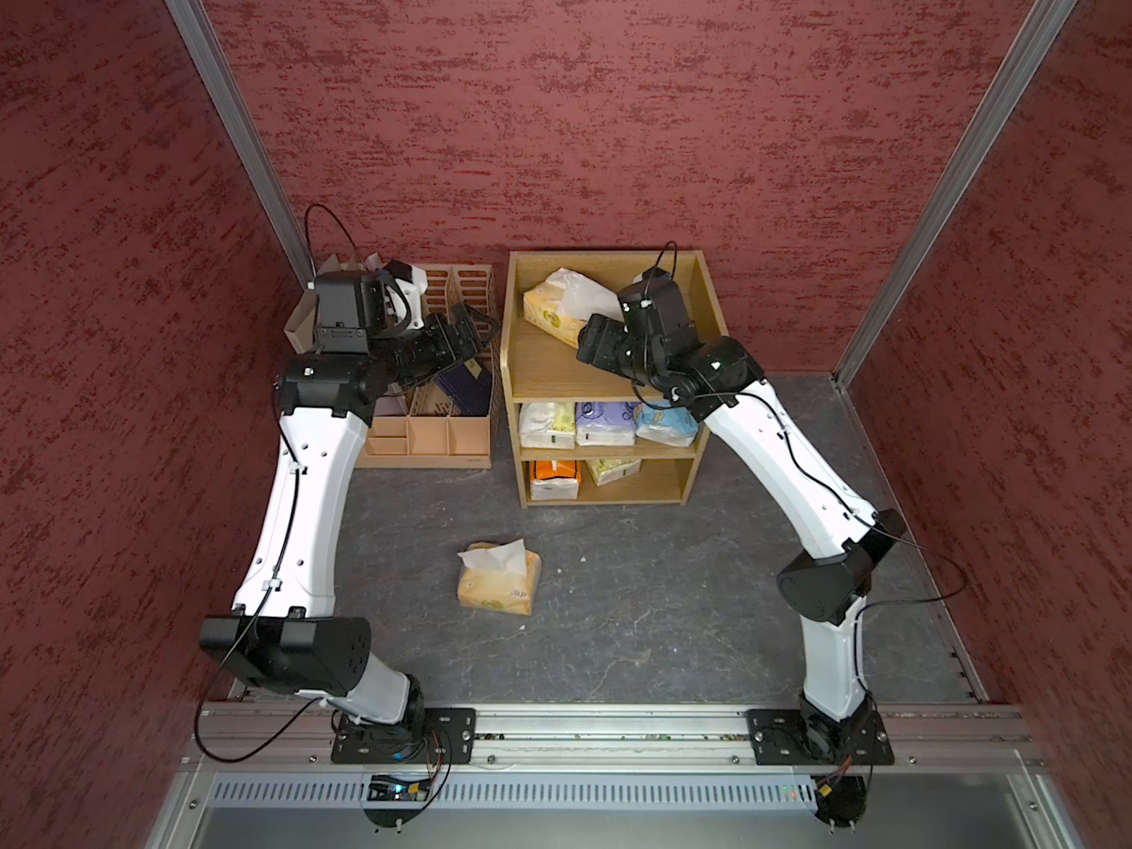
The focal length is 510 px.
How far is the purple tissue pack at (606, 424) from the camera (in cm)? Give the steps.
Endpoints: (574, 424), (637, 424)
Actual span ~ 10.5 cm
Span in the image = 637 - 574 = 63 px
Depth = focal length * actual span / span in the image = 510 * 10.5 / 63 = 85.0 cm
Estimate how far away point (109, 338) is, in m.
0.61
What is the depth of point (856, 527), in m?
0.49
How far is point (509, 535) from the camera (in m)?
0.96
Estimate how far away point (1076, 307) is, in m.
0.69
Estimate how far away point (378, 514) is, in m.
0.99
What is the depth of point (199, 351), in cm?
75.9
